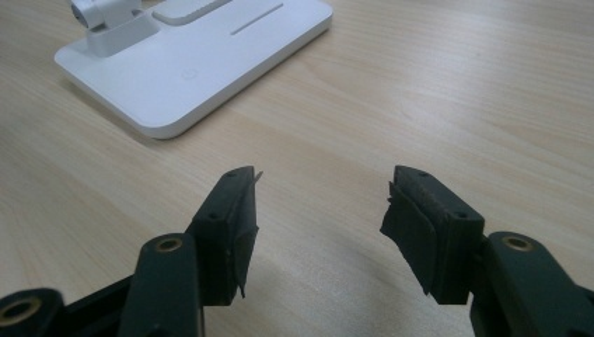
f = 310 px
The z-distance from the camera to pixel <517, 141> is 0.156 m.
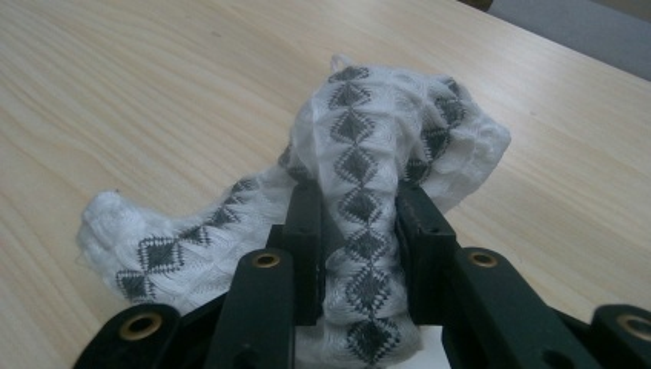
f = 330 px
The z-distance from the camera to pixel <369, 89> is 0.091 m.
